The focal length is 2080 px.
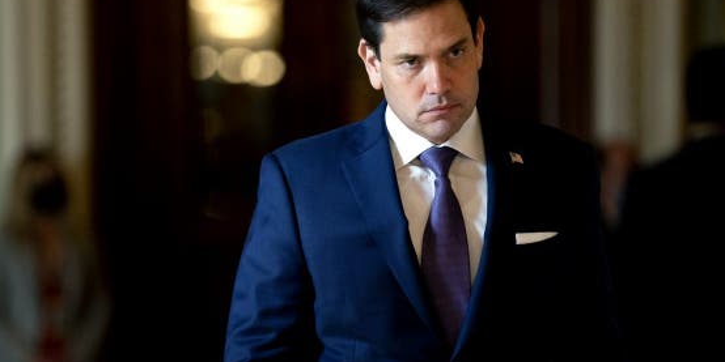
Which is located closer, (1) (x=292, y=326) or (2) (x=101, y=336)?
(1) (x=292, y=326)

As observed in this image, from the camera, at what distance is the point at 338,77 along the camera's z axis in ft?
32.5

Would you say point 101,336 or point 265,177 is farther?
point 101,336

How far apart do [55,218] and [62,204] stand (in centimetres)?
7

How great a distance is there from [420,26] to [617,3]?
6.73 metres

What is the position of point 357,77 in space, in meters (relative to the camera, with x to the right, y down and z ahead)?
(-0.02, -0.49, 9.88)

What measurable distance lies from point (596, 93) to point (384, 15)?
6902mm

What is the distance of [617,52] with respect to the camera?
9679mm

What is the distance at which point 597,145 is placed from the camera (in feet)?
31.9

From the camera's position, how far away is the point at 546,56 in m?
10.1

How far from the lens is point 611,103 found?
9.73 m

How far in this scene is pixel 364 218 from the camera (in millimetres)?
3247

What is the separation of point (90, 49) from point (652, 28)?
258 centimetres

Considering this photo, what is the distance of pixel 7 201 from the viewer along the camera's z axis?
902 centimetres

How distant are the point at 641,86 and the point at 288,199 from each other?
6.58 metres

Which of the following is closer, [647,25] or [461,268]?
[461,268]

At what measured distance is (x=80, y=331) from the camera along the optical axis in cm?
917

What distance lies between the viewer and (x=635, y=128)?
9721mm

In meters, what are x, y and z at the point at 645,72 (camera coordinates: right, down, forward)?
(1.32, -0.51, 9.72)

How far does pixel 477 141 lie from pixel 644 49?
6.45m

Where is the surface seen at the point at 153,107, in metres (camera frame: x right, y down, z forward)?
(-0.99, -0.35, 9.83)
